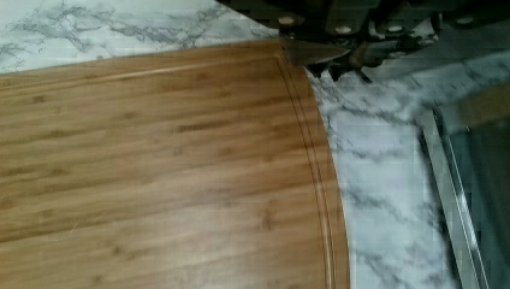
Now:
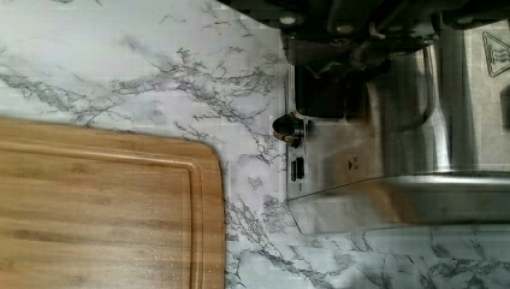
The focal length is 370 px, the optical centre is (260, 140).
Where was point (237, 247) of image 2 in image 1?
[324, 109]
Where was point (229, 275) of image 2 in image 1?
[324, 128]
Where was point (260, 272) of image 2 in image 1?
[346, 122]
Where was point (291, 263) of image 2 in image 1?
[366, 110]
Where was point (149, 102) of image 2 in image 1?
[228, 22]
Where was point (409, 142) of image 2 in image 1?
out of view
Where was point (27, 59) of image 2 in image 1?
[131, 13]
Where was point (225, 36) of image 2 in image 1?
out of view
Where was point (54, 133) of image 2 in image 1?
[176, 56]
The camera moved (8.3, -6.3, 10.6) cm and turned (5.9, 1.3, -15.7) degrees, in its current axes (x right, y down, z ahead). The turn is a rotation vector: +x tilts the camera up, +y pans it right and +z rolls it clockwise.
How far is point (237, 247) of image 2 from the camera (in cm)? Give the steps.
Match in image 1: (324, 109)
Lens distortion: small
With the camera's turn undone = (324, 109) rotated by (-5.9, -1.3, 15.7) degrees = (316, 164)
Parallax in y = 164 − 247 = -83 px
Pixels from centre = 164 − 140 = 24 px
Depth = (focal length × move down − pixels from centre × move ahead) / parallax = (370 × (-6.3) − 24 × 10.6) / (-83) = (-2331 − 254.4) / (-83) = -2585.4 / (-83) = 31.1 cm
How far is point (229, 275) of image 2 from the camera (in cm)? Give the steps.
Match in image 1: (324, 128)
Lens distortion: small
With the camera's turn undone = (324, 128) rotated by (-5.9, -1.3, 15.7) degrees = (311, 182)
Parallax in y = 182 − 275 = -93 px
Pixels from centre = 182 − 140 = 42 px
Depth = (focal length × move down − pixels from centre × move ahead) / parallax = (370 × (-6.3) − 42 × 10.6) / (-93) = (-2331 − 445.2) / (-93) = -2776.2 / (-93) = 29.9 cm
